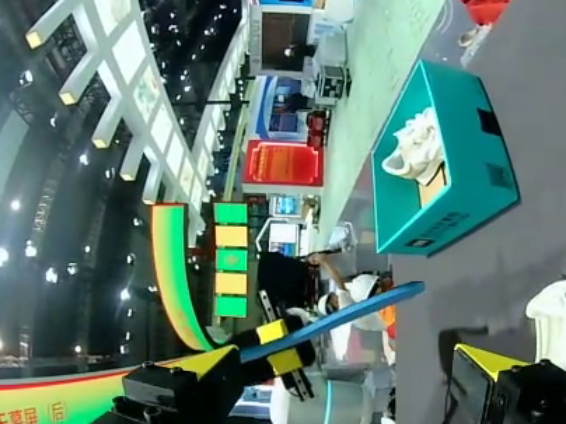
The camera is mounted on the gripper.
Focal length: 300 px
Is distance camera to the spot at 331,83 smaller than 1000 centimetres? Yes.
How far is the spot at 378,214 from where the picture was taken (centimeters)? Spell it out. Seventy-four centimetres.
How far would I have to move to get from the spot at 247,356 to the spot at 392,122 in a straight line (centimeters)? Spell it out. Sixty-four centimetres.
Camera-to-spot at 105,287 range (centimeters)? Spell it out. Five hundred ninety-six centimetres.
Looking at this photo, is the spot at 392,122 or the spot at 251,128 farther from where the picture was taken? The spot at 251,128.
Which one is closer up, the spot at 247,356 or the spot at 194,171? The spot at 247,356.
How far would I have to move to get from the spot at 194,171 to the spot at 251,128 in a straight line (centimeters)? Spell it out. Two hundred seven centimetres.
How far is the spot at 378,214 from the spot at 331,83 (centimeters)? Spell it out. Five hundred fifty-two centimetres.
